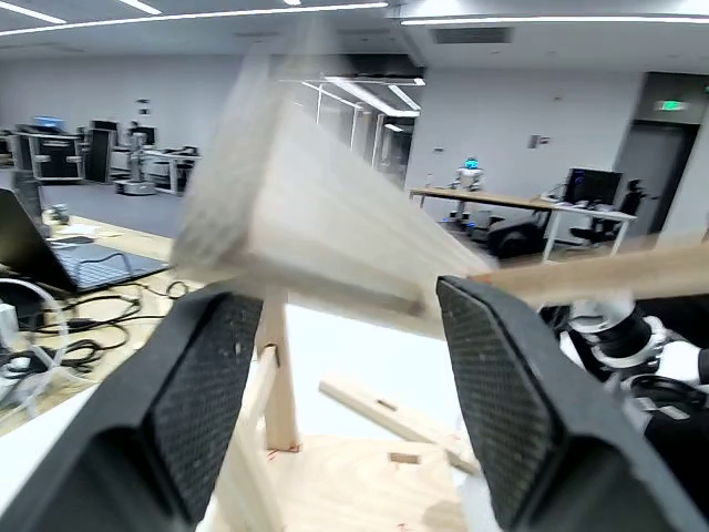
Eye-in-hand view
How far from pixel (483, 458) is pixel (238, 223)?
A) 412 mm
B) 127 mm
C) 70 mm
D) 229 mm
C) 70 mm
Pixel (468, 321) from pixel (244, 350), distance?
A) 81 mm
B) 186 mm
C) 53 mm
D) 123 mm
C) 53 mm
Distance of pixel (244, 350) from the lens?
A) 82 mm
B) 43 mm
C) 22 mm
A) 82 mm
